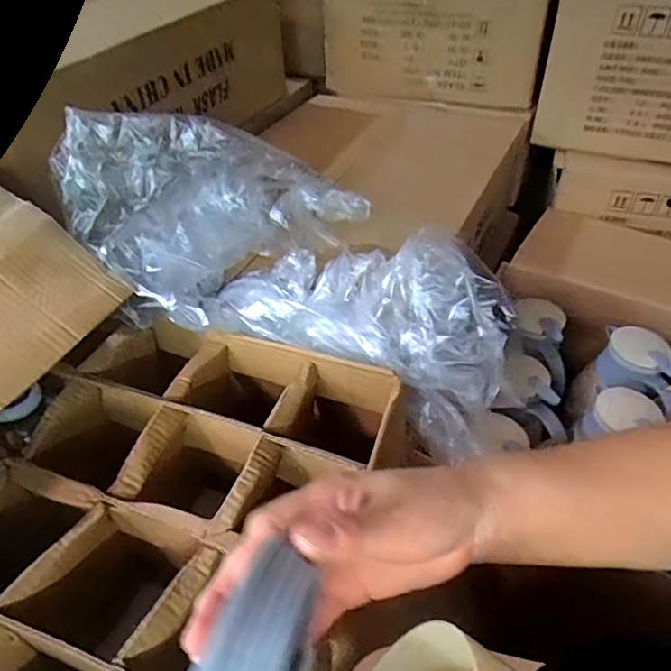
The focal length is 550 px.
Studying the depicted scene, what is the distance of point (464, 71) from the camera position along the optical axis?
109.2 centimetres

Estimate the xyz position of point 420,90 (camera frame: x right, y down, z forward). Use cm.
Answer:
(17.7, -51.0, 114.8)

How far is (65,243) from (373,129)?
2.811 feet

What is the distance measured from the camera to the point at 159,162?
1.910 feet

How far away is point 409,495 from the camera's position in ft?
0.835

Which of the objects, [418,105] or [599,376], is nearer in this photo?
[599,376]

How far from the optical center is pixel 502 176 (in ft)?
3.845

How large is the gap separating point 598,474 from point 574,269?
94.3 cm

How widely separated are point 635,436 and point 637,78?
34.63 inches

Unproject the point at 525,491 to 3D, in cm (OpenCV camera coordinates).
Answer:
(9.9, 8.1, 28.8)

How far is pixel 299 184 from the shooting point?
2.189ft

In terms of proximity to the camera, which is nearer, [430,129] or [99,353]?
[99,353]

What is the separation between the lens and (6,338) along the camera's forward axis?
1.624ft

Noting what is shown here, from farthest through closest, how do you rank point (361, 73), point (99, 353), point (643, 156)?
point (361, 73) > point (643, 156) > point (99, 353)

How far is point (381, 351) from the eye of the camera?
0.575m

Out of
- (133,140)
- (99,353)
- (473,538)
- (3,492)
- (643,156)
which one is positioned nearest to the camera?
(473,538)

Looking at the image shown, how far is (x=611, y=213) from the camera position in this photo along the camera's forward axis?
1.091 metres

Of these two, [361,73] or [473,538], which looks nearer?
[473,538]

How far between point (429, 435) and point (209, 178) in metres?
0.384

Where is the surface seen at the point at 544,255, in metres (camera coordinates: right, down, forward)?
(0.435, -0.166, 1.150)

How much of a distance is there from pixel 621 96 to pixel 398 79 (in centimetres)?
42.7

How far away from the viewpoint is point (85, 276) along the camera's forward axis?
550 mm

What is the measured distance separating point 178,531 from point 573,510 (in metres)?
0.331
